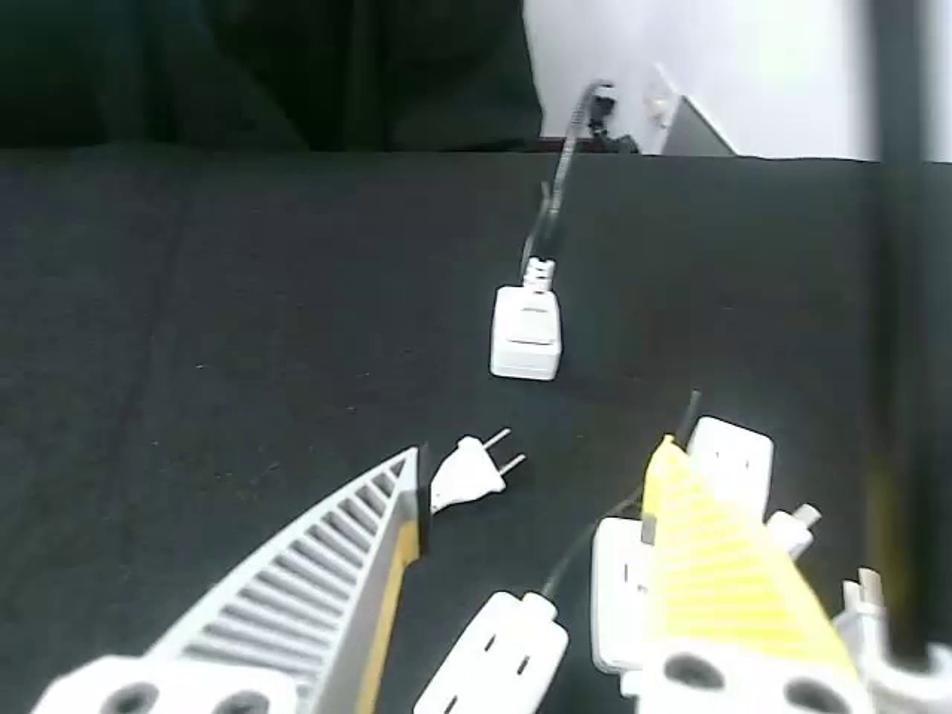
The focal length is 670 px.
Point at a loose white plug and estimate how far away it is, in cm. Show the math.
Pixel: (467, 470)
Opposite edges: (463, 438), (482, 498)
Span in the image = √((482 − 463)² + (498 − 438)²) = 63 px
Real span ≈ 2.4 cm
Distance from the camera = focal length × real span ÷ span in the image = 670 × 2.4 ÷ 63 = 25.5 cm
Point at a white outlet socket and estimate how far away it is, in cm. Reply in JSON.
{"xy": [499, 671], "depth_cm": 20.6}
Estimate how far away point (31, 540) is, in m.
0.240
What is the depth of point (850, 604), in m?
0.248
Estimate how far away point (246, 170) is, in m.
0.415
